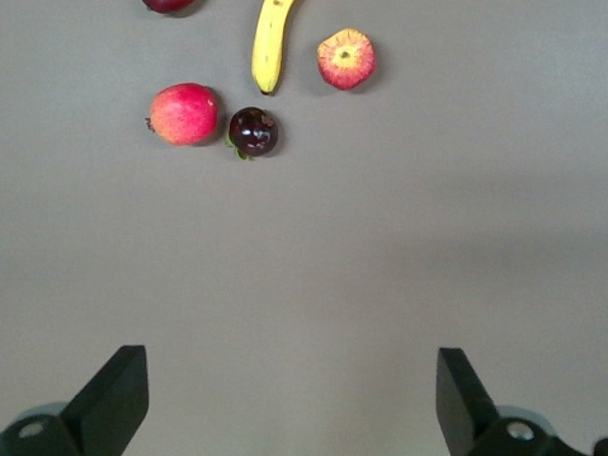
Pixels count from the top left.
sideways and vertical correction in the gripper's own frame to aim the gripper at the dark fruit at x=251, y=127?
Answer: Left: 75 mm; up: 95 mm.
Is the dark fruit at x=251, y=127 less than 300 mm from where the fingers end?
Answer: No.
